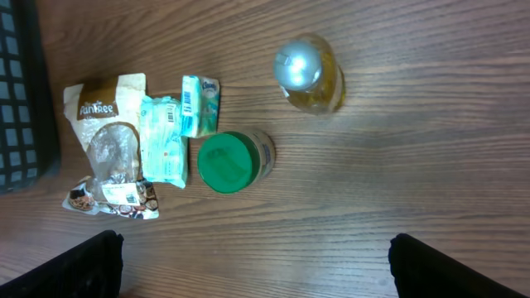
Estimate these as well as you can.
[request] If a depth map placed the printed label at pixel 120,194 at the distance where the bottle at pixel 308,73 really is, would the mapped distance for the printed label at pixel 120,194 be too low or too high?
[reply] too low
[request] Would it be a mistake to describe the printed label at pixel 120,194 as being to the right of the bottle at pixel 308,73 in this photo?
[reply] yes
[request] If this photo were rotated 90 degrees counterclockwise, would the printed label at pixel 120,194 end up nearer the bottom or top?
[reply] bottom
[request] Reading the image line by line, starting at the top like a page of text, which of the green-lidded jar at pixel 236,157 or the bottle at pixel 308,73 comes earlier?
[reply] the bottle
[request] If you ran a tape measure from the lens to each object, which of the green-lidded jar at pixel 236,157 or the printed label at pixel 120,194 would give the smaller reading?
[reply] the green-lidded jar
[request] Turn the image a quarter turn counterclockwise. Which of the bottle at pixel 308,73 or the green-lidded jar at pixel 236,157 would then be further left?
[reply] the bottle
